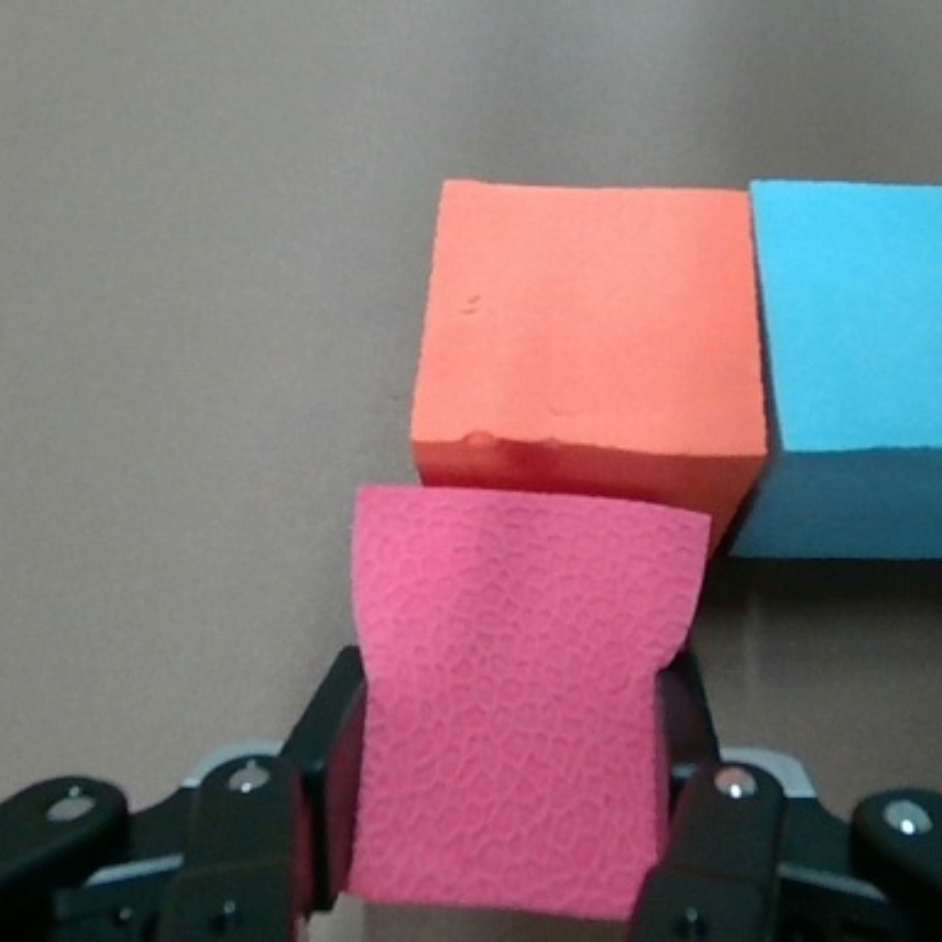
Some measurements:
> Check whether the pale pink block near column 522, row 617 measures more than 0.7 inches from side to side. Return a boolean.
True
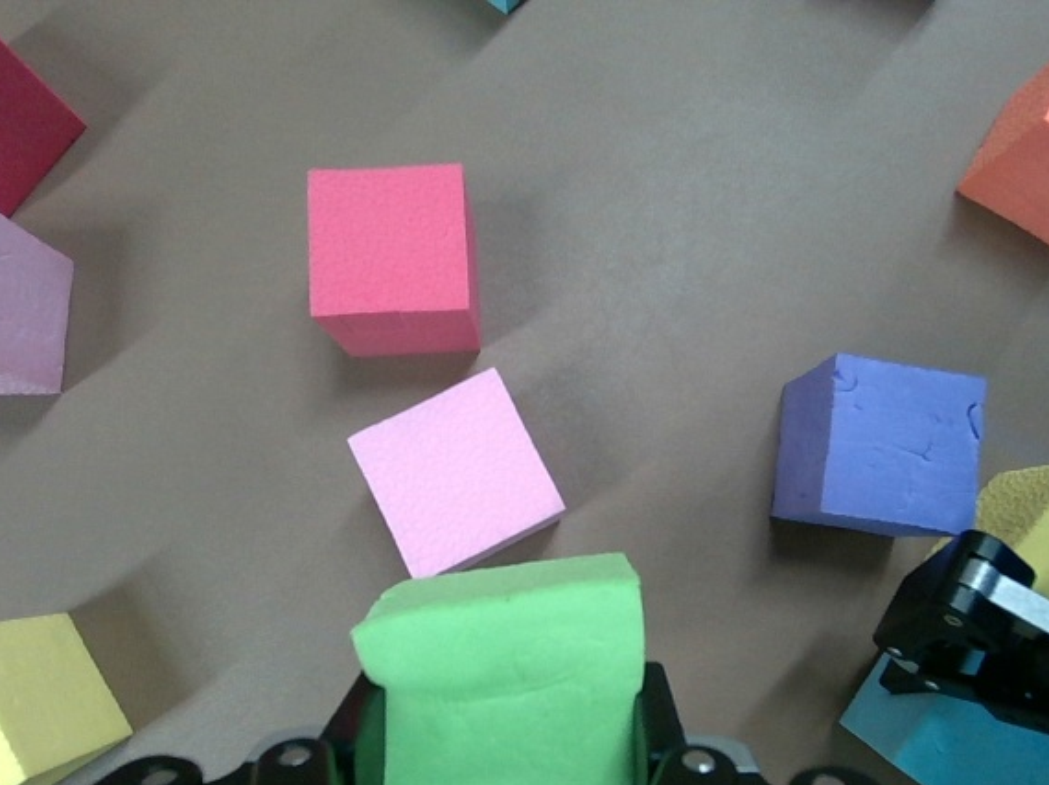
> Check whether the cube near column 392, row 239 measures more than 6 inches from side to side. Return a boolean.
False
